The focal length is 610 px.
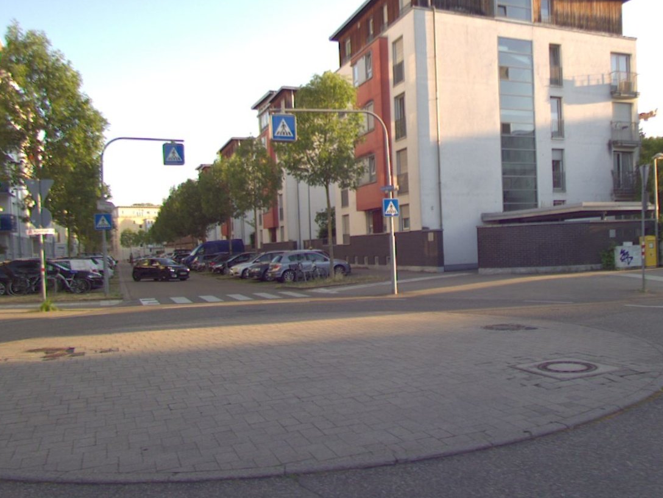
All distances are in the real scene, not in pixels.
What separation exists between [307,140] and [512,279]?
9.68 meters

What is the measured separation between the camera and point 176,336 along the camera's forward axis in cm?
1105

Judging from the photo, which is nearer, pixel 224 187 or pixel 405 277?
pixel 405 277

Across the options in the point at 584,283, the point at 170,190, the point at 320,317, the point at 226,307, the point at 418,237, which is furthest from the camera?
the point at 170,190

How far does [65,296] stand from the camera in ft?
80.5

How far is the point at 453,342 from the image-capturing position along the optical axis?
8.87m

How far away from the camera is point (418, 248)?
2960 centimetres

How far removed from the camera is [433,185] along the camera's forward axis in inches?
1154

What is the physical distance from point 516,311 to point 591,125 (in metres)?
23.1

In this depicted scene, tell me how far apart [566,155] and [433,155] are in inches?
325

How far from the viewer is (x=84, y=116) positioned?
2225 cm

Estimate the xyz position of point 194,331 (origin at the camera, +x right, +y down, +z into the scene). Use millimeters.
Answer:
(-2494, 1484, 11594)

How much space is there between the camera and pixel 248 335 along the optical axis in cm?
1056

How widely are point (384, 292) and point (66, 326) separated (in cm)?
1079

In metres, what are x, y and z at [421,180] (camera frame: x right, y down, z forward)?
(4.40, -3.21, 29.14)

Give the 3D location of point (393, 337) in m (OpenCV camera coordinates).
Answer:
(1.00, 1.36, 9.60)

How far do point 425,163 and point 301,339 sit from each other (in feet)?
68.3

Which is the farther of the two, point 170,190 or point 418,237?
point 170,190

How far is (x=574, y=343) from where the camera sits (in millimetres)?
8166

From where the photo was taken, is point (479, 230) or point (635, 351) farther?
point (479, 230)

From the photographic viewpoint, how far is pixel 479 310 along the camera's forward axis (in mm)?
14086

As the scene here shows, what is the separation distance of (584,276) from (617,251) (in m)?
3.35

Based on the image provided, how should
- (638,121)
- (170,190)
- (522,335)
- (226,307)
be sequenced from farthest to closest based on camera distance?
1. (170,190)
2. (638,121)
3. (226,307)
4. (522,335)
